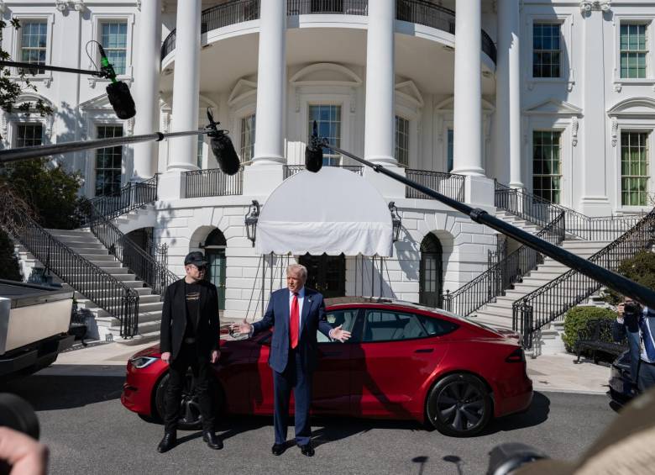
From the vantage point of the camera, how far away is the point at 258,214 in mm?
15352

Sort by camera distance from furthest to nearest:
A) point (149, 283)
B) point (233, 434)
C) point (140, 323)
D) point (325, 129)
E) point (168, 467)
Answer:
point (325, 129)
point (149, 283)
point (140, 323)
point (233, 434)
point (168, 467)

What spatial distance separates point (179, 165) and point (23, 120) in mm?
10088

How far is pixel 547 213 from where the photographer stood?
2041 cm

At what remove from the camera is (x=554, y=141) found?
2217 centimetres

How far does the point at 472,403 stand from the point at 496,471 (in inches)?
182

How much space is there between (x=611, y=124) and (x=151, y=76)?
65.2 ft

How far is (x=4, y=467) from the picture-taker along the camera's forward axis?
1.21 m

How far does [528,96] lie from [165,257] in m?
17.0

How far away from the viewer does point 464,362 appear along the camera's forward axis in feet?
17.6

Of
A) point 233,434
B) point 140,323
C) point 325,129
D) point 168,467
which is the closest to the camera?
point 168,467

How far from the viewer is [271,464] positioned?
452 cm

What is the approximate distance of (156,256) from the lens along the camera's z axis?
1723cm

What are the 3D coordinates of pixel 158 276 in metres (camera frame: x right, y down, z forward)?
(-5.46, 1.25, 15.65)

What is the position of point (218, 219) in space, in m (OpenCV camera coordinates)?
(-3.66, -0.62, 16.31)

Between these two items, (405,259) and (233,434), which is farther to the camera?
(405,259)

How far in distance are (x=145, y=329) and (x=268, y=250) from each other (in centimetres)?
372

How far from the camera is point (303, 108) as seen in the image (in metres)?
19.3

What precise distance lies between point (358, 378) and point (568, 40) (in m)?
22.1

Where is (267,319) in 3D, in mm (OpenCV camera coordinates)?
(-640, 868, 5164)

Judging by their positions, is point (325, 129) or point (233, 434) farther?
point (325, 129)

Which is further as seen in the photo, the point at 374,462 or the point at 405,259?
the point at 405,259

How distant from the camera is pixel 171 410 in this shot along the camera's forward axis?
190 inches
